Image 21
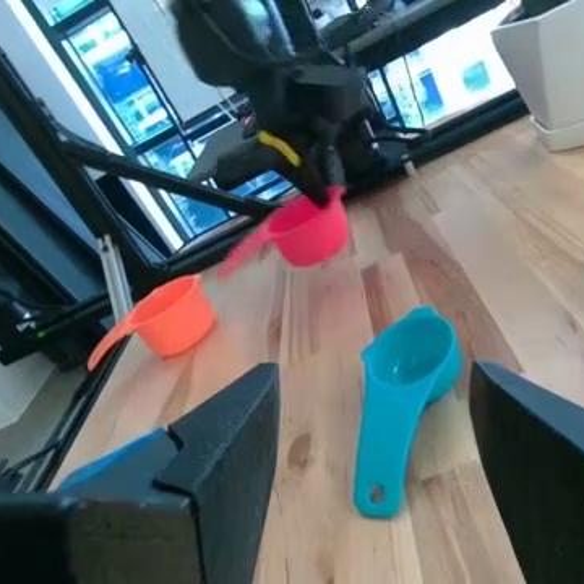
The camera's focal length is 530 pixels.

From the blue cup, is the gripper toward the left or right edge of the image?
left
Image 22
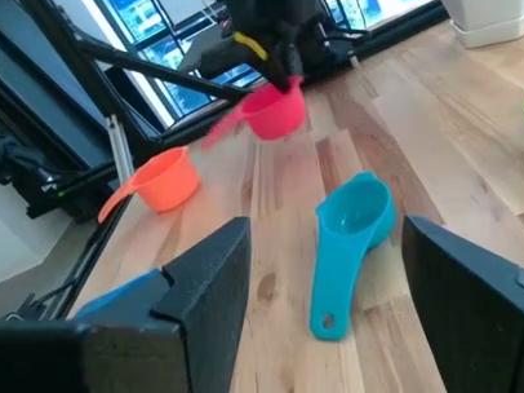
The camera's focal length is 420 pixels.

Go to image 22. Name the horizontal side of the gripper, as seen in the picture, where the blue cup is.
right
